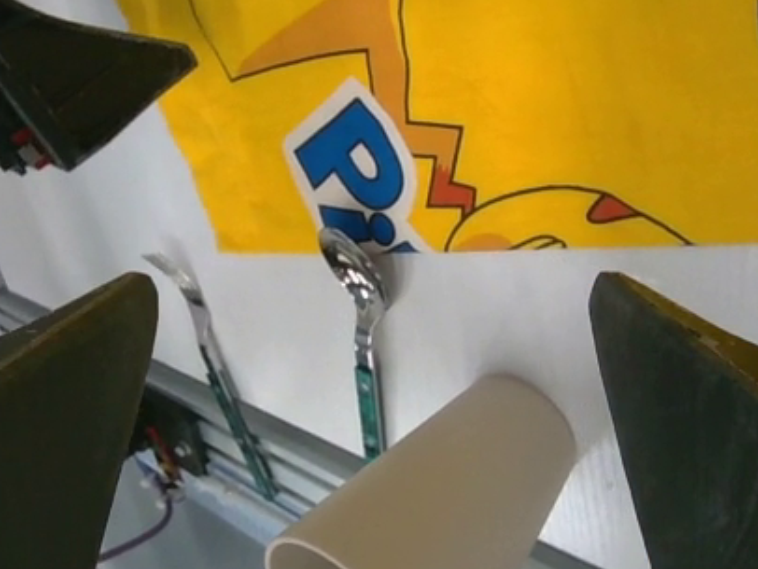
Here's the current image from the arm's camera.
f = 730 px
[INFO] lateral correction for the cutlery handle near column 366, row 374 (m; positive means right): -0.01
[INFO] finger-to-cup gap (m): 0.16
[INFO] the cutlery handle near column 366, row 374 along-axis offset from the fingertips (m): 0.10
